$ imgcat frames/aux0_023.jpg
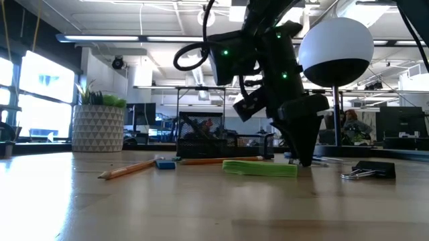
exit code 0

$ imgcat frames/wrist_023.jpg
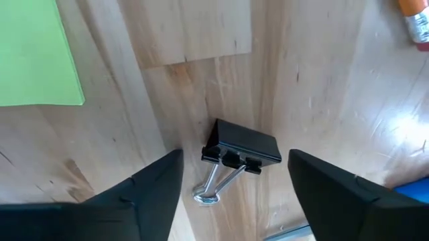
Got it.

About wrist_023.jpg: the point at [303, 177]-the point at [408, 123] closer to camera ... The point at [303, 177]
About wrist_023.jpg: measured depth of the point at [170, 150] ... 11 cm
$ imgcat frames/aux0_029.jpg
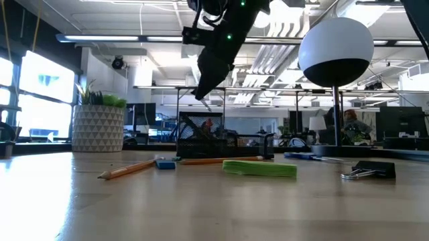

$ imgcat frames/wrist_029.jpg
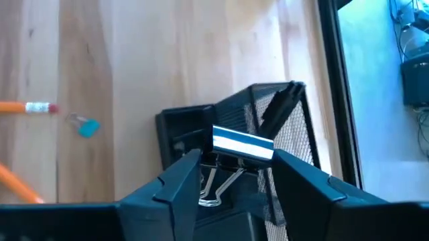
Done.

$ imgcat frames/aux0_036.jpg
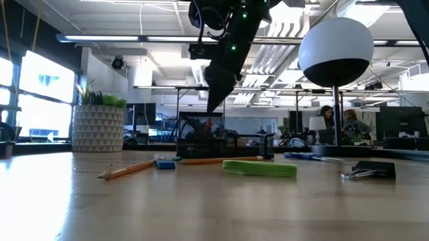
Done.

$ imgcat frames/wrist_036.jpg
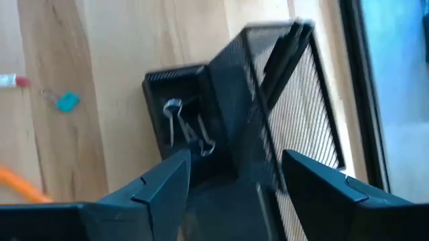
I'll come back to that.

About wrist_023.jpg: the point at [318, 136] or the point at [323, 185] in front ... The point at [323, 185]
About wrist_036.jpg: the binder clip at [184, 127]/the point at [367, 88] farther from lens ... The point at [367, 88]
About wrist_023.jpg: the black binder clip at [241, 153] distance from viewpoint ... 9 cm
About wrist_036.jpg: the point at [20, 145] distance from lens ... 16 cm
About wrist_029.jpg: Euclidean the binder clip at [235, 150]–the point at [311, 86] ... 28 cm
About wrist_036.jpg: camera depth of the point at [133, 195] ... 6 cm
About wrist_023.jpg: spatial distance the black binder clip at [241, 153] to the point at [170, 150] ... 4 cm
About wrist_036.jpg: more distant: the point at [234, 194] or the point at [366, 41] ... The point at [366, 41]
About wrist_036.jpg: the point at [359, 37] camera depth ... 29 cm
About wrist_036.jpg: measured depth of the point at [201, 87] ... 19 cm
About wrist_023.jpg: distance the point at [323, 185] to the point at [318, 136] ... 4 cm
